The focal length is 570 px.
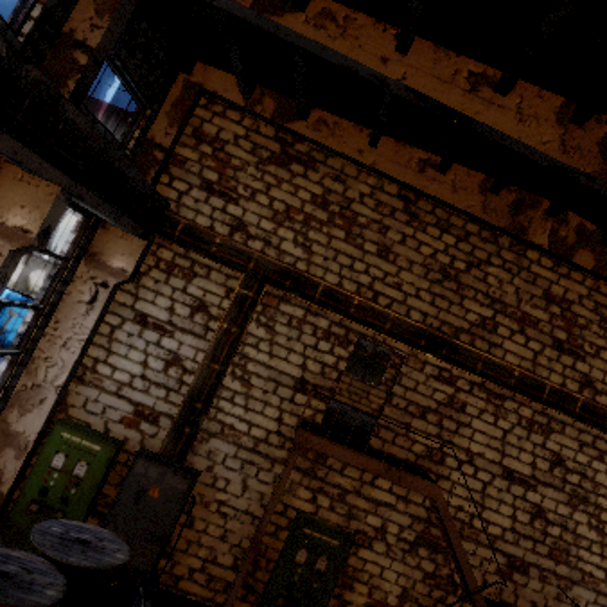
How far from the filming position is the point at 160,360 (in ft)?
43.3

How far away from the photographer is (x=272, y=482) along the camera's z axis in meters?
13.0

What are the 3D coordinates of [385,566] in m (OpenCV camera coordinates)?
(1.87, 5.87, 12.80)

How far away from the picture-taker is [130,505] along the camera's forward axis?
12.5 metres

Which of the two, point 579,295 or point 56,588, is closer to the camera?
point 56,588

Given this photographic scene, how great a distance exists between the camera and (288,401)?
1310 centimetres

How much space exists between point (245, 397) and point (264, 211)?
13.9 ft

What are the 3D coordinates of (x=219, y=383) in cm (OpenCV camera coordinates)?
(-174, 175, 1309)

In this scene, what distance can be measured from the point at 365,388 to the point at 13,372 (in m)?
12.9

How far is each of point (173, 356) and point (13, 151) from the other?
6555mm

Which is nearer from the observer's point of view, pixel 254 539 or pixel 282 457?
pixel 254 539

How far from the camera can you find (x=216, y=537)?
12.9 meters

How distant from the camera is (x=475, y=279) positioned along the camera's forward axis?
43.4 ft

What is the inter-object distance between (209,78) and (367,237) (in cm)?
499

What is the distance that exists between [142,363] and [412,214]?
22.6 ft

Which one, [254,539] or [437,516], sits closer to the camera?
[254,539]

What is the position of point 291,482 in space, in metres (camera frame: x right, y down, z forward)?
(-0.18, 3.94, 12.97)

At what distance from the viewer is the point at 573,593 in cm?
1265

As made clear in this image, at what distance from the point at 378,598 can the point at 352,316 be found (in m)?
6.27

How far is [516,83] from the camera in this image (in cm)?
823

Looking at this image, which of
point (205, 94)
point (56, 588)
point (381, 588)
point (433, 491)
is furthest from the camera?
point (205, 94)

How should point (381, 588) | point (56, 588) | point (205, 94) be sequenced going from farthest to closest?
point (205, 94), point (381, 588), point (56, 588)

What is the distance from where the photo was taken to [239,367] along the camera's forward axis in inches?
519
